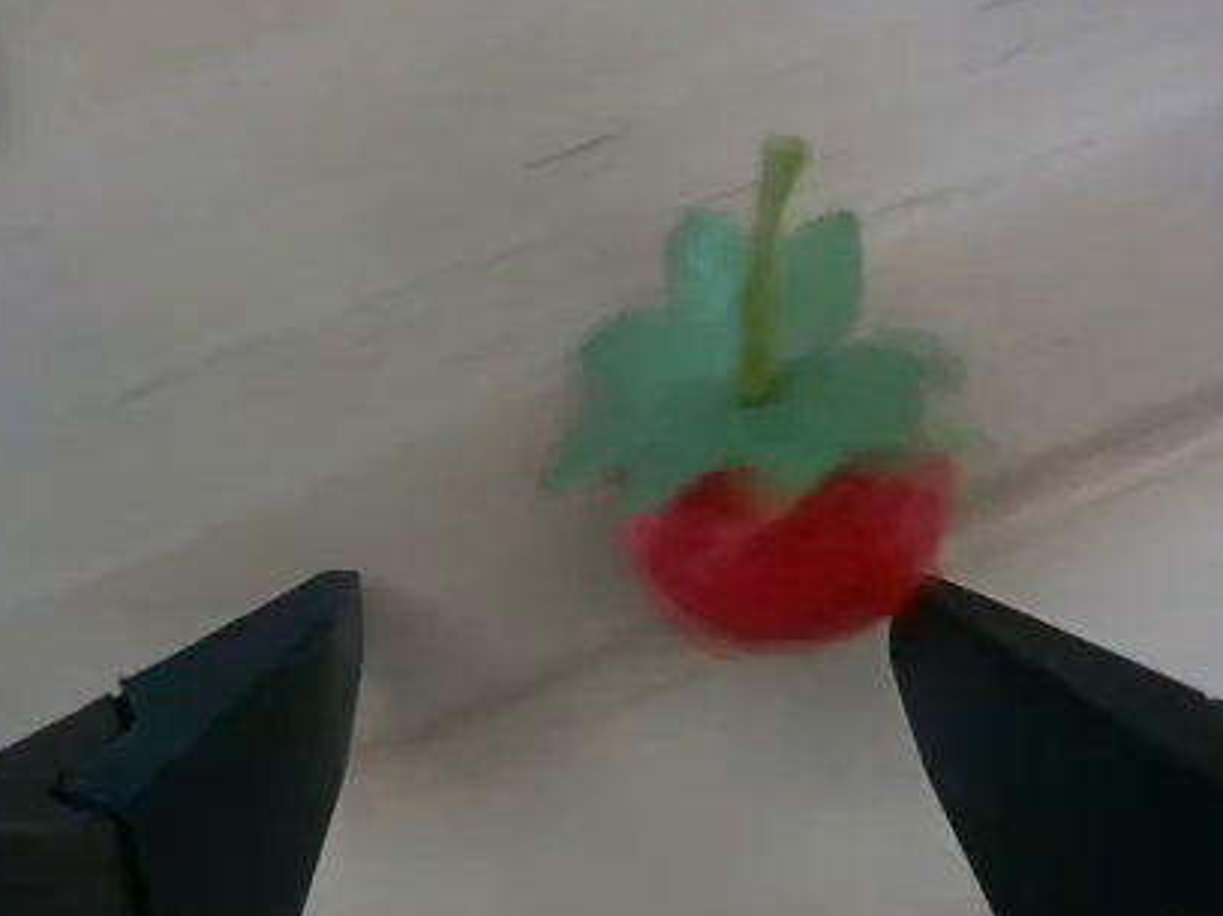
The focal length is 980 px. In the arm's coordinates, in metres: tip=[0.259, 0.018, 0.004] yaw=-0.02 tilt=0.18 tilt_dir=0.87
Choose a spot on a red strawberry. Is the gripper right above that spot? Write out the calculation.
Red strawberry: at (791, 575)
Where the gripper would land: (625, 599)
Gap right in the image ≈ 0.011 m
Gap up in the image ≈ 0.012 m
Image right, in the arm's axes = (cos(yaw), sin(yaw)) = (cos(-0.02), sin(-0.02)) = (1.000, -0.020)
Image up, in the arm's axes = (-sin(yaw), cos(yaw)) = (0.020, 1.000)
Move = gap right * image right + gap up * image up = 0.011 * (1.000, -0.020) + 0.012 * (0.020, 1.000) = (0.011, 0.012) m
New position = tip + move = (0.259, 0.018) + (0.011, 0.012) = (0.270, 0.030) m
Distance to move = sqrt(0.011^2 + 0.012^2) = 0.016 m
Lined up (within 0.02 m)? 0.016 < 0.02, so yes
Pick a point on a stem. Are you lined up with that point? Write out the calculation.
Stem: at (785, 151)
Where the gripper would land: (625, 599)
Gap right in the image ≈ 0.016 m
Gap up in the image ≈ 0.050 m
Image right, in the arm's axes = (cos(yaw), sin(yaw)) = (cos(-0.02), sin(-0.02)) = (1.000, -0.020)
Image up, in the arm's axes = (-sin(yaw), cos(yaw)) = (0.020, 1.000)
Move = gap right * image right + gap up * image up = 0.016 * (1.000, -0.020) + 0.050 * (0.020, 1.000) = (0.017, 0.050) m
New position = tip + move = (0.259, 0.018) + (0.017, 0.050) = (0.276, 0.068) m
Distance to move = sqrt(0.017^2 + 0.050^2) = 0.053 m
Lined up (within 0.02 m)? 0.053 >= 0.02, so no
